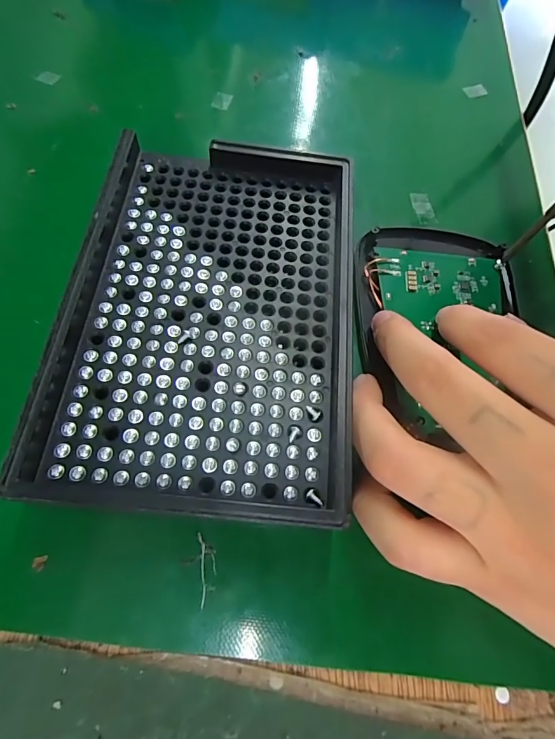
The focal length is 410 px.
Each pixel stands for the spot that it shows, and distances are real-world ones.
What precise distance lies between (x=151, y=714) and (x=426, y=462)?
0.095 metres

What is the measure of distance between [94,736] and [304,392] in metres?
0.103

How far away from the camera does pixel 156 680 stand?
110 mm

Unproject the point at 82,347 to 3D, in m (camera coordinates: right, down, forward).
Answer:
(-0.062, -0.007, 0.129)

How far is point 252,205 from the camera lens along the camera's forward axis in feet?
0.522

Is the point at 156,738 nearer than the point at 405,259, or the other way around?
the point at 156,738

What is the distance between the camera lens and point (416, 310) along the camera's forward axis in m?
0.156

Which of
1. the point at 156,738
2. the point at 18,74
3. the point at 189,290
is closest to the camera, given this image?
the point at 156,738

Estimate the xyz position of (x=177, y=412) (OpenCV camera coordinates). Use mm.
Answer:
(-30, 13, 124)

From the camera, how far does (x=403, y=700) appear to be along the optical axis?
0.372ft

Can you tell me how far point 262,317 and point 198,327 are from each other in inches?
0.87

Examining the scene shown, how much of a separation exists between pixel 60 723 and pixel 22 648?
0.068 feet

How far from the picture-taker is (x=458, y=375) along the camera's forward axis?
0.367 feet

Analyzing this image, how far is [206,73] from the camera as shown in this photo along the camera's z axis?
0.918 ft

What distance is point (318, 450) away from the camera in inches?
4.82

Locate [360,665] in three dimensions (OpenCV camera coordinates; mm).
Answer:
(23, 82, 114)

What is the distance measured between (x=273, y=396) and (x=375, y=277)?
68 millimetres

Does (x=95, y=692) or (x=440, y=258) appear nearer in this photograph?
(x=95, y=692)

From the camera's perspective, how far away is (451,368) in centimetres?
11.3

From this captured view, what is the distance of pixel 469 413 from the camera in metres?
0.105

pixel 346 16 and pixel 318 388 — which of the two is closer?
pixel 318 388

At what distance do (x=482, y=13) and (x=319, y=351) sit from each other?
0.275 meters

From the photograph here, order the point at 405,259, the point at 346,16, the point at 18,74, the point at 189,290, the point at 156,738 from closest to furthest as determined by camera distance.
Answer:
1. the point at 156,738
2. the point at 189,290
3. the point at 405,259
4. the point at 346,16
5. the point at 18,74
